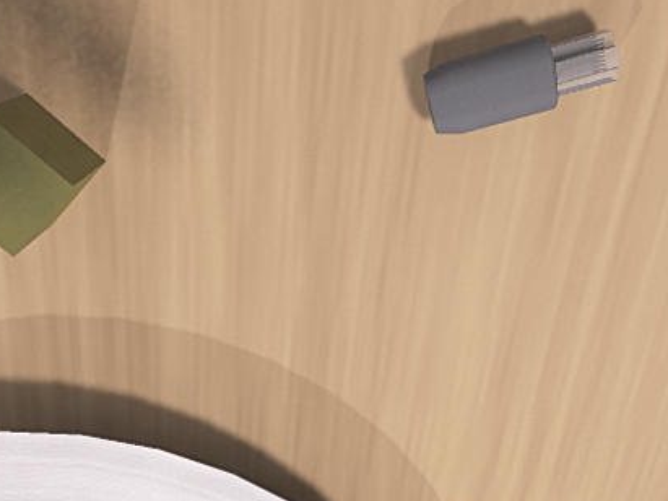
(1) Quick sanity check: the plug @ (517, 80) more than 26cm out from the camera? (Y/N)
Solution: N
(2) How distant is the surface at (75, 482) from the block @ (13, 173)? Roughly is fine.
Solution: Approx. 10cm
(3) Between the surface at (395, 405) and the plug @ (517, 80), how far is it? Roughly is fine.
Solution: Approx. 10cm
